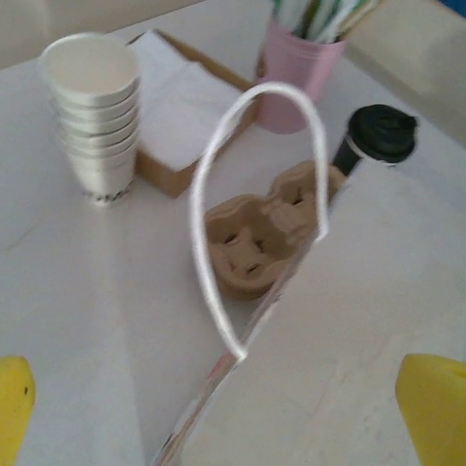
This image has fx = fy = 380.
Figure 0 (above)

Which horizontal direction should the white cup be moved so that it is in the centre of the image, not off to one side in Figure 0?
Right.

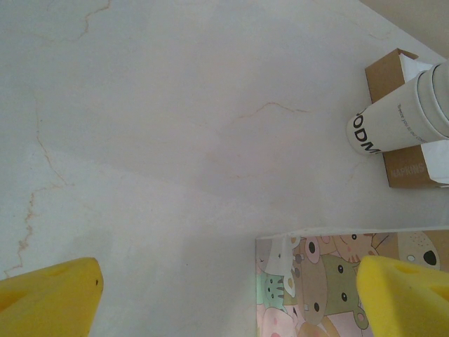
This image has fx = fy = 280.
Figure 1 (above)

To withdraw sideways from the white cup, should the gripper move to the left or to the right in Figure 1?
Left.

